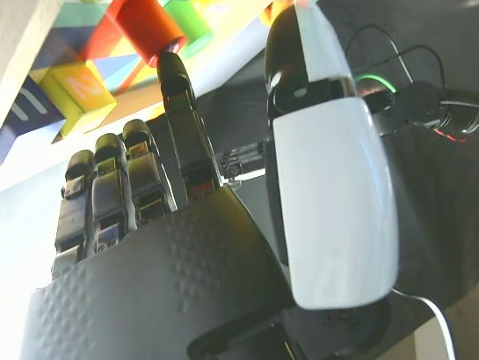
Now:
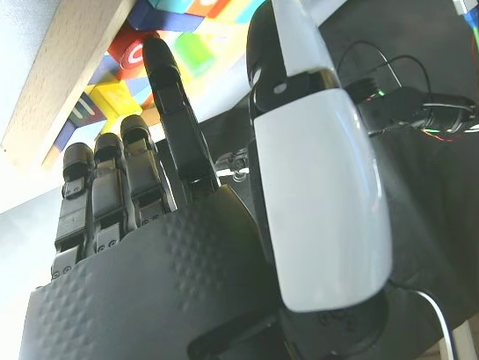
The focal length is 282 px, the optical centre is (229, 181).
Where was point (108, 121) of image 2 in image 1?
[69, 121]
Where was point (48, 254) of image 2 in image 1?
[14, 256]
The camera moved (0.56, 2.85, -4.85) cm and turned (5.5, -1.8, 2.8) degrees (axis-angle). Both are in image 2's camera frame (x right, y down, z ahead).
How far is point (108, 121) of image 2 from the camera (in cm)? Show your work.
Same point in image 1: (69, 121)
Lens distortion: small
With the camera's turn undone = (69, 121) rotated by (-5.5, 1.8, -2.8) degrees = (81, 157)
Shift in y = 157 − 121 = 36 px
Pixels from centre = 157 − 181 = -24 px
Depth = (focal length × move down − pixels from centre × move ahead) / shift = (282 × 2.85 − (-24) × (-4.85)) / 36 = (803.7 − 116.4) / 36 = 687.3 / 36 = 19.1 cm
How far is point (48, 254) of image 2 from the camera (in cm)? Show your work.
Same point in image 1: (14, 256)
Lens distortion: too large to triangulate
Depth by eye ≈ 32.8 cm
